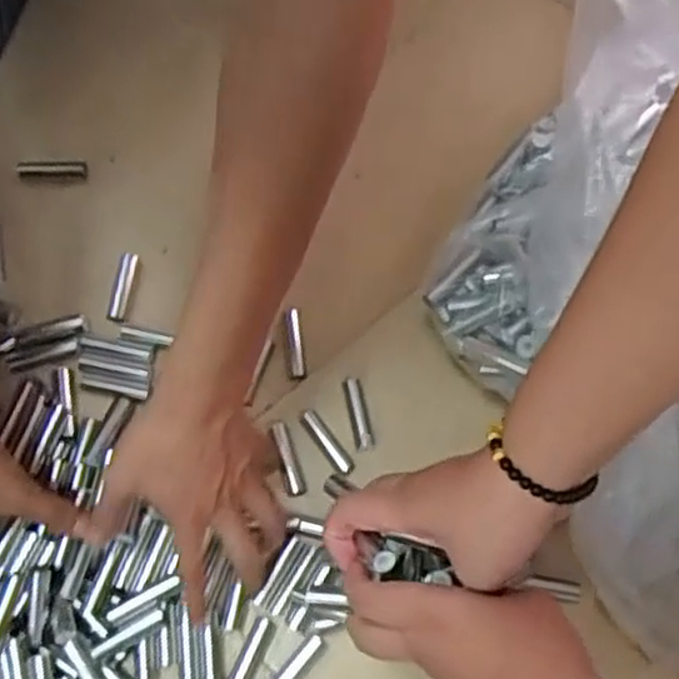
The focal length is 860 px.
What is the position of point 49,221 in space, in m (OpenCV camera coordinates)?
(-0.214, -0.086, 0.645)

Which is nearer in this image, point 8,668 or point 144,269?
point 8,668

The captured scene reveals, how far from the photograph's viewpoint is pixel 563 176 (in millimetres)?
517

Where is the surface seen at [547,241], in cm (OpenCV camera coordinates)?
(12.7, -5.9, 52.6)

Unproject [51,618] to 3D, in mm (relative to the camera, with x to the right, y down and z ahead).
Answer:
(-183, 178, 539)

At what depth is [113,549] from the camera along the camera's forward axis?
0.55 metres

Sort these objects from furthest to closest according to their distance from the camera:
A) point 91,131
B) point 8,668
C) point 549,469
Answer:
1. point 91,131
2. point 8,668
3. point 549,469

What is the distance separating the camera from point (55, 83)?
670 millimetres

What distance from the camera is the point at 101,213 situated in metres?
0.65

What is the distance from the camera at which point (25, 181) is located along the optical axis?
2.125 ft

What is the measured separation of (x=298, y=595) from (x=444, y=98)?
405 mm

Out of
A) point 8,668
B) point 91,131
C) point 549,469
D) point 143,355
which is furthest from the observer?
point 91,131

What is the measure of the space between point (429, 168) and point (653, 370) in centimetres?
38.7

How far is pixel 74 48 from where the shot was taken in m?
0.69

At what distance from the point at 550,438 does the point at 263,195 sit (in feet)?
0.56

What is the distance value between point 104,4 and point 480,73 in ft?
1.00

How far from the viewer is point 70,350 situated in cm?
60.4

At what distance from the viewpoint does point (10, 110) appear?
653 mm

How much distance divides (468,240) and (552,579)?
0.753 ft

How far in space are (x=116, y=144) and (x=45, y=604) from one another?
1.122 feet

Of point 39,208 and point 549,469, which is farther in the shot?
point 39,208

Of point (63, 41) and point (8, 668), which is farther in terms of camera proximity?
point (63, 41)

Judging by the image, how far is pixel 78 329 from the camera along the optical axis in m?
0.61
